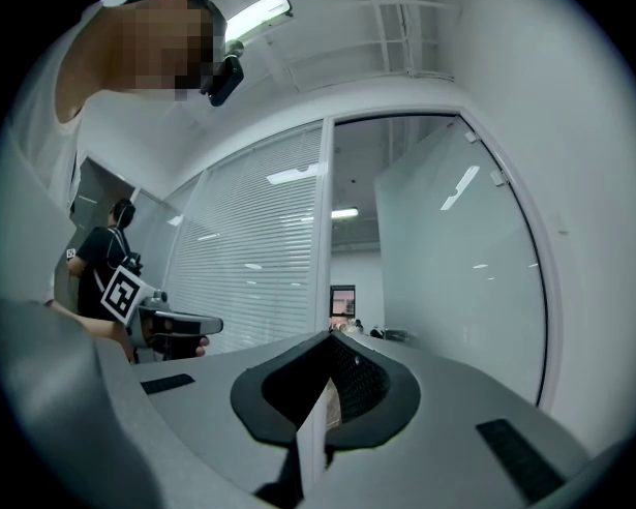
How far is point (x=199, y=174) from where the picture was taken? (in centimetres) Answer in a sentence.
Seen from the camera, point (x=199, y=174) lies at a depth of 118.6 cm.
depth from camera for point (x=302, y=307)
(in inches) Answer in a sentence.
Point (x=302, y=307) lies at roughly 19.9 in from the camera.
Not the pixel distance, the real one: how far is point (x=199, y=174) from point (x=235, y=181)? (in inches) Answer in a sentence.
distance from point (x=199, y=174) to point (x=235, y=181) is roughly 28.1 in
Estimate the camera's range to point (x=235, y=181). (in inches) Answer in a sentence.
The distance from the camera to point (x=235, y=181) is 35.3 in.
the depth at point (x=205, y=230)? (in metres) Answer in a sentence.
In camera coordinates, point (x=205, y=230) has a depth of 0.841 m.
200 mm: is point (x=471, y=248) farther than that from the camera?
Yes.
